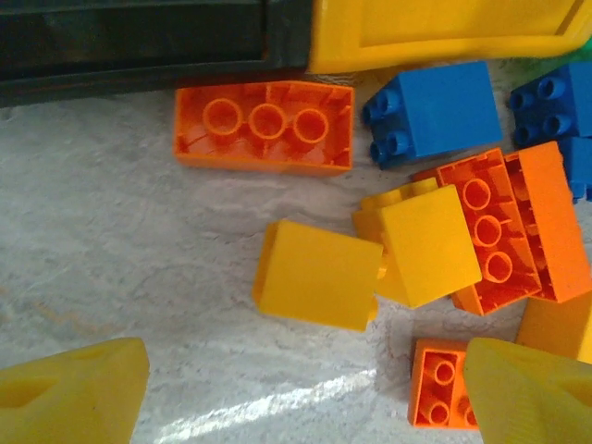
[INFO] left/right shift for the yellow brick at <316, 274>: Right 4 mm
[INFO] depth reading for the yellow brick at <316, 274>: 123 mm
